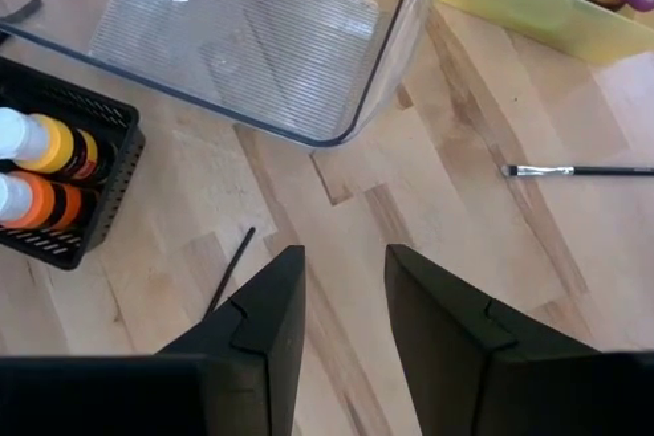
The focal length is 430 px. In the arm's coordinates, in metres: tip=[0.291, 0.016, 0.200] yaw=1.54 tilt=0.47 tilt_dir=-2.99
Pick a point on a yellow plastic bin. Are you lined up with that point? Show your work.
Yellow plastic bin: at (600, 36)
Where the gripper would land: (355, 251)
Error right in the image ≈ 0.164 m
Error up in the image ≈ 0.143 m
Image right, in the arm's axes = (cos(yaw), sin(yaw)) = (cos(1.54), sin(1.54)) = (0.031, 1.000)
Image up, in the arm's axes = (-sin(yaw), cos(yaw)) = (-1.000, 0.031)
Move = error right · image right + error up · image up = 0.164 · (0.031, 1.000) + 0.143 · (-1.000, 0.031) = (-0.138, 0.168) m
New position = tip + move = (0.291, 0.016) + (-0.138, 0.168) = (0.153, 0.184) m
Distance to move = √((-0.138)² + 0.168²) = 0.217 m
Lined up (within 0.02 m)? 0.217 ≥ 0.02, so no
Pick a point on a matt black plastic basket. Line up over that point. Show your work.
Matt black plastic basket: at (28, 90)
Where the gripper would land: (355, 251)
Error right in the image ≈ -0.232 m
Error up in the image ≈ 0.112 m
Image right, in the arm's axes = (cos(yaw), sin(yaw)) = (cos(1.54), sin(1.54)) = (0.031, 1.000)
Image up, in the arm's axes = (-sin(yaw), cos(yaw)) = (-1.000, 0.031)
Move = error right · image right + error up · image up = -0.232 · (0.031, 1.000) + 0.112 · (-1.000, 0.031) = (-0.119, -0.229) m
New position = tip + move = (0.291, 0.016) + (-0.119, -0.229) = (0.172, -0.213) m
Distance to move = √((-0.119)² + (-0.229)²) = 0.258 m
Lined up already (within 0.02 m)? 0.258 ≥ 0.02, so no
